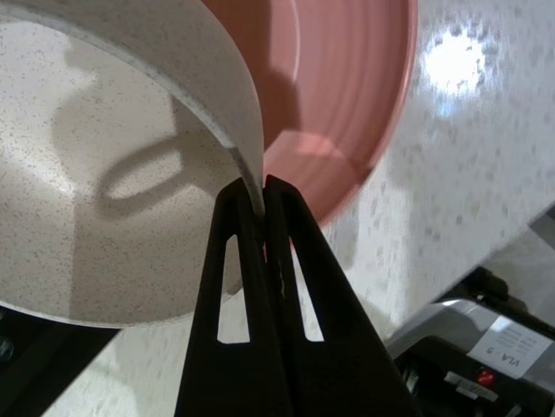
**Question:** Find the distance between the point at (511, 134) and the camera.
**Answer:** 7.7 in

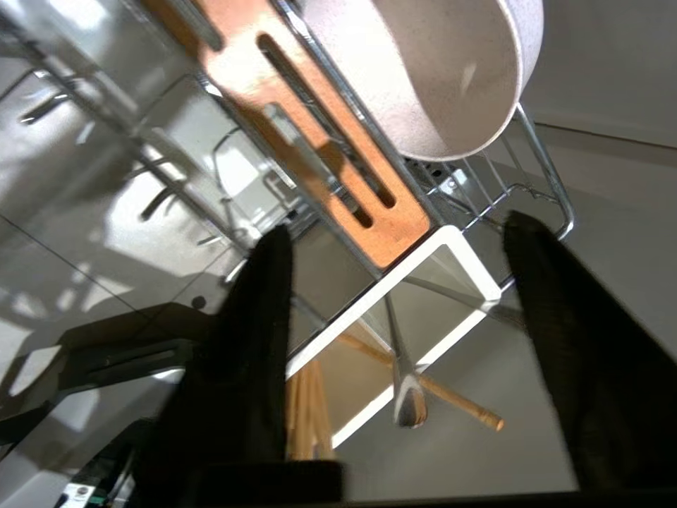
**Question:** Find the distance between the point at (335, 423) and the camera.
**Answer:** 12.0 in

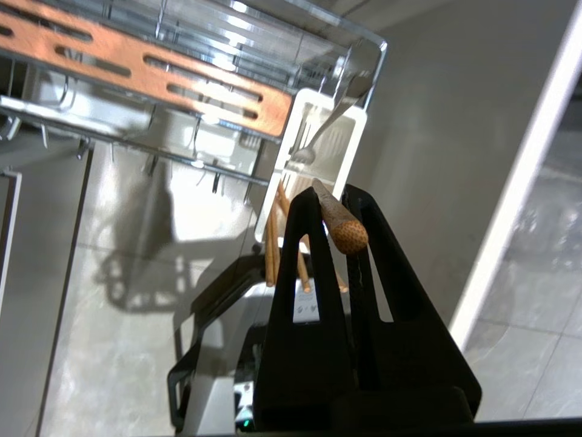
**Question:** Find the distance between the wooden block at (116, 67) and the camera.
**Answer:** 13.6 in

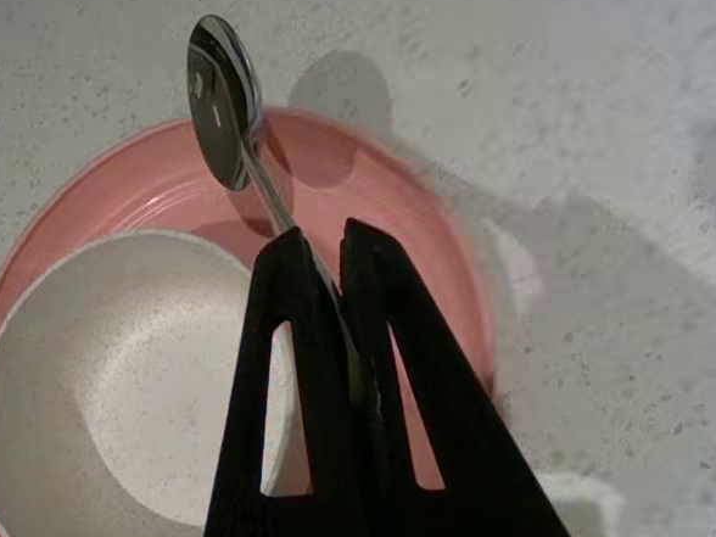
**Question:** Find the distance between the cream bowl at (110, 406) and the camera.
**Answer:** 11.3 in

